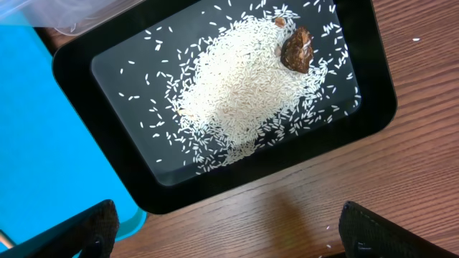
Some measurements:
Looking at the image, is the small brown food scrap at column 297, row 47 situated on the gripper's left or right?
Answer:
right
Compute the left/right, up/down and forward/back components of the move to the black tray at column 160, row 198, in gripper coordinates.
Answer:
left by 0.078 m / down by 0.112 m / forward by 0.136 m
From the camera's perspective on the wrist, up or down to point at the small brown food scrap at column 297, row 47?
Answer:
up
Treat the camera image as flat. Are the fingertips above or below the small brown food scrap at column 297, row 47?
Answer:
below
